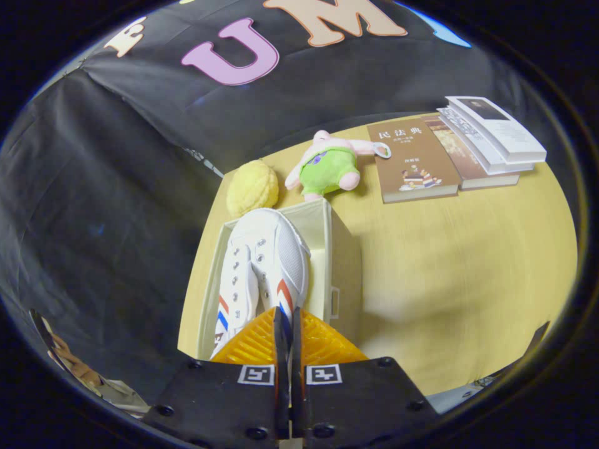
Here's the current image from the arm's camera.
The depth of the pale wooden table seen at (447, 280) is 267 mm.
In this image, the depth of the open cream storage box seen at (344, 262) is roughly 262 mm.
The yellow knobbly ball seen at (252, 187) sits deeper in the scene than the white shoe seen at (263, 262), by 344 mm.
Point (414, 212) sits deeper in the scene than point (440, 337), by 135 mm.
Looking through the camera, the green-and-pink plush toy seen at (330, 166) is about 392 mm away.
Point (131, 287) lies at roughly 496 mm from the camera.
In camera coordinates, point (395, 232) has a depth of 359 mm.
